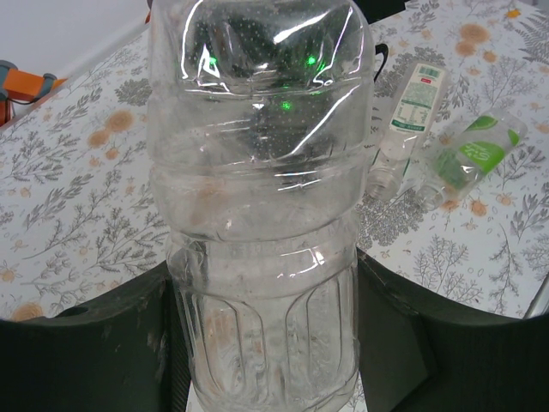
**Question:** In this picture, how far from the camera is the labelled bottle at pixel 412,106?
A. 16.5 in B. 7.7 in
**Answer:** A

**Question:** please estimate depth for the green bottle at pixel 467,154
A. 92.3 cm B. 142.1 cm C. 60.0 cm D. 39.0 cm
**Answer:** D

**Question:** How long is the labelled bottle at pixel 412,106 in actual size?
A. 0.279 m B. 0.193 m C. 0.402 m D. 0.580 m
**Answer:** B

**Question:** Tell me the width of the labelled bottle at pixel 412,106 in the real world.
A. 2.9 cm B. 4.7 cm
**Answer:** B

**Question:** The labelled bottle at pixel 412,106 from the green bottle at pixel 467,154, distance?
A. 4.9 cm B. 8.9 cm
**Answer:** B

